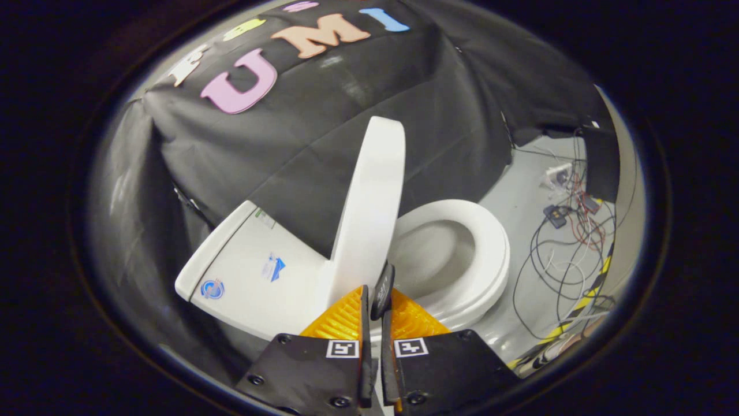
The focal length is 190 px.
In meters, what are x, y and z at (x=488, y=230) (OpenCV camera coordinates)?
(0.201, 0.029, 0.288)

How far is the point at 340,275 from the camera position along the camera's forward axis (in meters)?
0.129

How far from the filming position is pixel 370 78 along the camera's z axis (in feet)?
1.764

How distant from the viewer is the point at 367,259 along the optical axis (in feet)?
0.410

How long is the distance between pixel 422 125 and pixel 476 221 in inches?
22.41

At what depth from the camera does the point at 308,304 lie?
1.229 feet

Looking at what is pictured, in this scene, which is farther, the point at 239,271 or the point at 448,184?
the point at 448,184

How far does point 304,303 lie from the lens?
0.367m

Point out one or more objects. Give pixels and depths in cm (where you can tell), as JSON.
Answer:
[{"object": "flat angular plate", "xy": [312, 372]}, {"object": "toilet lid", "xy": [369, 214], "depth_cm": 12.2}, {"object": "open seat", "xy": [485, 254]}]

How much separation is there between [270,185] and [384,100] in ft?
1.840

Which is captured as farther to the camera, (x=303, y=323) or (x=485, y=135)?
(x=485, y=135)

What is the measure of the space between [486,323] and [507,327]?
7.5 cm

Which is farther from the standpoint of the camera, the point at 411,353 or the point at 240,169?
the point at 240,169

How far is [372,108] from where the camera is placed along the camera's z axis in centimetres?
60.3

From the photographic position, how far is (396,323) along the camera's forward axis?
0.088 metres

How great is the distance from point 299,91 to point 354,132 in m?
0.284

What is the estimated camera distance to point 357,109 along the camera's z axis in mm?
590

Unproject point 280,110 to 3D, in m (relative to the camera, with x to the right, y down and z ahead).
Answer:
(-0.329, -0.427, 0.507)
